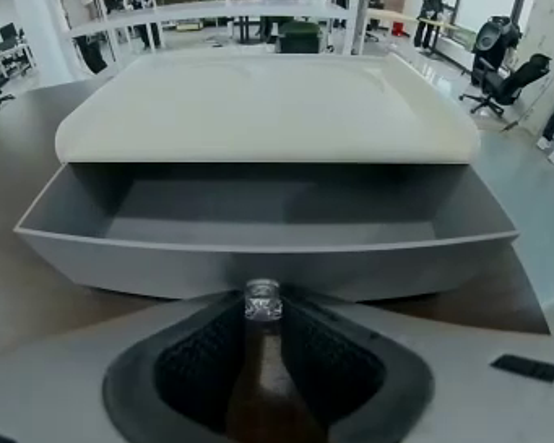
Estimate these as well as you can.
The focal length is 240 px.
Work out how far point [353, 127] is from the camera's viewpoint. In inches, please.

about 4.9 in

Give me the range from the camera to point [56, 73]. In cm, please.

about 116.1 cm

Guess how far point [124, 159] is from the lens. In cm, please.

about 11.4 cm

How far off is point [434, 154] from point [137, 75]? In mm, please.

about 221 mm

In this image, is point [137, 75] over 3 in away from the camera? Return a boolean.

true

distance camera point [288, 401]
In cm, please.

about 11.4 cm

